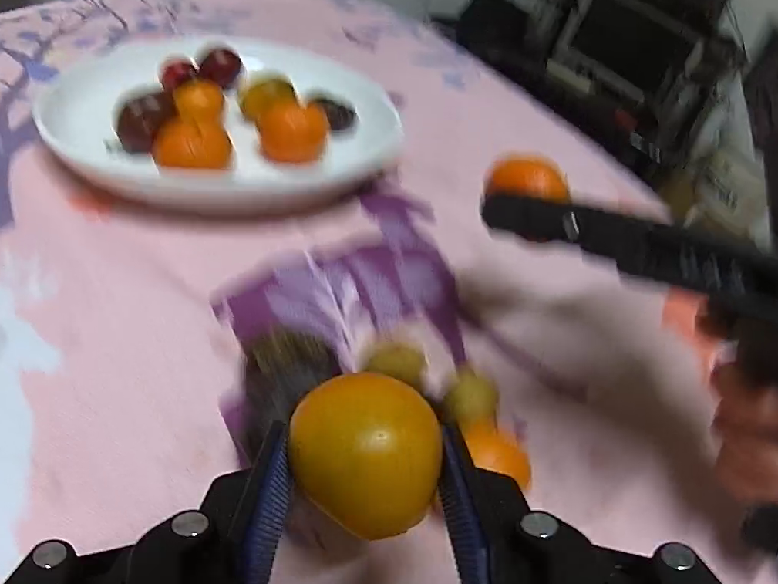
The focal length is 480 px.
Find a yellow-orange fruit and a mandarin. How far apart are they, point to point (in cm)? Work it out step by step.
Yellow-orange fruit: at (365, 455), depth ≈ 10.2 cm
Mandarin: at (526, 175), depth ≈ 17.4 cm
Difference in the image plane ≈ 10.8 cm
Depth difference = 17.4 - 10.2 = 7.2 cm
Straight-line distance = sqrt(difference in the image plane^2 + depth difference^2) = sqrt(10.8^2 + 7.2^2) = 13.0 cm
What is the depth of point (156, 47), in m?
0.33
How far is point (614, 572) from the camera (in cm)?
6.6
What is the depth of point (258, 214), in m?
0.26
